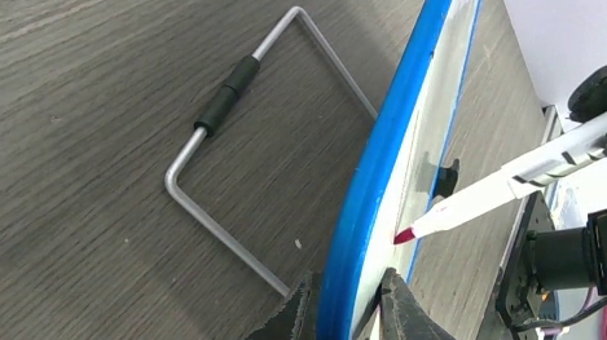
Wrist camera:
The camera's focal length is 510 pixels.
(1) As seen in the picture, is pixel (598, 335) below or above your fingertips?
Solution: below
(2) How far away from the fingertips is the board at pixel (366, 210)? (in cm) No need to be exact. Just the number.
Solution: 5
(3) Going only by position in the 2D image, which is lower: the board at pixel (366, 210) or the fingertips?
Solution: the fingertips
